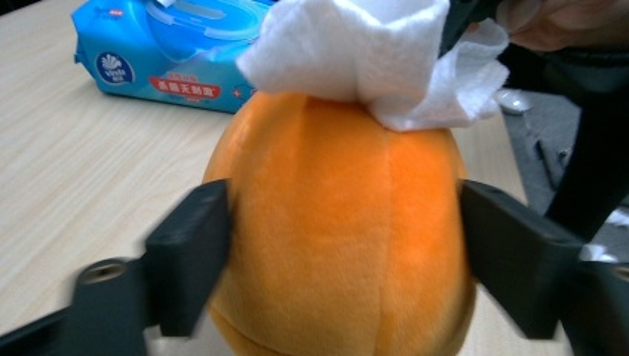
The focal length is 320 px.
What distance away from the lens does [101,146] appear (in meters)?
0.244

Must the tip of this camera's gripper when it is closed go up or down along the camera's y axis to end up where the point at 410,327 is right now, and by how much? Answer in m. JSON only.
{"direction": "down", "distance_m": 0.026}

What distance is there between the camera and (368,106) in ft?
0.260

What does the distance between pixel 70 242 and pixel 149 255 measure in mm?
169

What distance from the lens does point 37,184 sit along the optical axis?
21.5cm

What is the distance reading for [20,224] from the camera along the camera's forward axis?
19.3cm

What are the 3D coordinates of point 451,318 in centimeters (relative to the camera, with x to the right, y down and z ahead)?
(3.3, 3.4, 7.7)

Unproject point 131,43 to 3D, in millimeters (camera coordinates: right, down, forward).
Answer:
(-140, -103, 246)

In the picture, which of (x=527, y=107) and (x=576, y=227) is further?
(x=527, y=107)

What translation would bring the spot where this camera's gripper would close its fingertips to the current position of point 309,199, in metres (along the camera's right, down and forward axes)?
(-0.012, -0.001, -0.037)

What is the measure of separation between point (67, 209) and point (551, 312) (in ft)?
0.808

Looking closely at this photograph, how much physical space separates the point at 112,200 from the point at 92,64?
13.2 centimetres

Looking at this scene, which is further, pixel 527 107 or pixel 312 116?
pixel 527 107

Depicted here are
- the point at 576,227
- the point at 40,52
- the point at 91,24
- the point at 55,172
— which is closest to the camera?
the point at 55,172

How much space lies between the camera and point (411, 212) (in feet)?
0.248

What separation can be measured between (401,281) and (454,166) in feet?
0.128

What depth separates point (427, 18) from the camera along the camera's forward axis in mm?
67

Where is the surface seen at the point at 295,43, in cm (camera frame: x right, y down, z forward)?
(-0.4, -3.1, 7.5)

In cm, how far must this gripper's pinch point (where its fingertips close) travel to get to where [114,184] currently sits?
18.0

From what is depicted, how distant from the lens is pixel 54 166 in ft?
0.745

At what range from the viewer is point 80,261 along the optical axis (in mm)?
178

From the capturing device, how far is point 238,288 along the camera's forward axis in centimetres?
7.9

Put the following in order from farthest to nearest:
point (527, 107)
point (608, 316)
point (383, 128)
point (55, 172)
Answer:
point (527, 107)
point (55, 172)
point (383, 128)
point (608, 316)

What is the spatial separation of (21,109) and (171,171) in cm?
16.2

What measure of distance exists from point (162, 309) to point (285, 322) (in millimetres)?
26

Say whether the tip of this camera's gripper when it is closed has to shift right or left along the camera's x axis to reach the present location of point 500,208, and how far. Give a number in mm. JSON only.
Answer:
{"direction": "right", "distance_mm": 34}

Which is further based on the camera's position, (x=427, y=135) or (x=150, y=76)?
(x=150, y=76)
